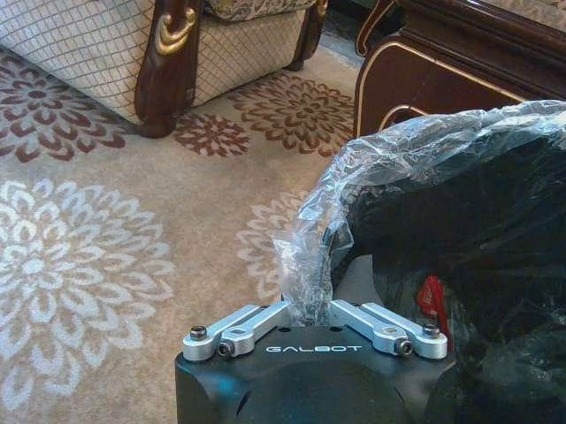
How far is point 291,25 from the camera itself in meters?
1.227

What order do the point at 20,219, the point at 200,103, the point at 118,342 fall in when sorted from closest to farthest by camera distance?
1. the point at 118,342
2. the point at 20,219
3. the point at 200,103

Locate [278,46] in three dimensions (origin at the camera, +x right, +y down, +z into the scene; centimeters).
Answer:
(-3.2, -60.9, 123.0)

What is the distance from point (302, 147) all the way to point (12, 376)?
2.828ft

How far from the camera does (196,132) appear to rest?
39.01 inches

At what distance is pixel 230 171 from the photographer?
2.979ft

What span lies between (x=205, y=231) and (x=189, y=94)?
0.416 m

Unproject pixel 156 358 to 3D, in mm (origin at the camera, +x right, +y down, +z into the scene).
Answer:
(-203, 217, 537)

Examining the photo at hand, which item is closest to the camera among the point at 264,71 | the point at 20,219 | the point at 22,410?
the point at 22,410

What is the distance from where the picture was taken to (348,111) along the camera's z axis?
134.9 centimetres

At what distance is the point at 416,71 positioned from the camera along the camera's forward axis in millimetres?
645

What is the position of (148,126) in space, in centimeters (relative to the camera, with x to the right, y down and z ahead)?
(-35.2, -23.1, 87.8)

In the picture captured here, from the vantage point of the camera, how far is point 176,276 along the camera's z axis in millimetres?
647

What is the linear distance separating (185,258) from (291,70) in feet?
3.607

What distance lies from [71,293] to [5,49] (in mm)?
879

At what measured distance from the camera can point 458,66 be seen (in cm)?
60.9

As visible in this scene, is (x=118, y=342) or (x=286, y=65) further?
(x=286, y=65)

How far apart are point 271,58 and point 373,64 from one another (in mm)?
663

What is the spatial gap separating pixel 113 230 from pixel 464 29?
722 millimetres

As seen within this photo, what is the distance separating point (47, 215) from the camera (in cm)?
66.5

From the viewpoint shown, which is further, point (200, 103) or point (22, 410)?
point (200, 103)

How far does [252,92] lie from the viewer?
1.258m

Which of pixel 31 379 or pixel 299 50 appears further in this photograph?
pixel 299 50
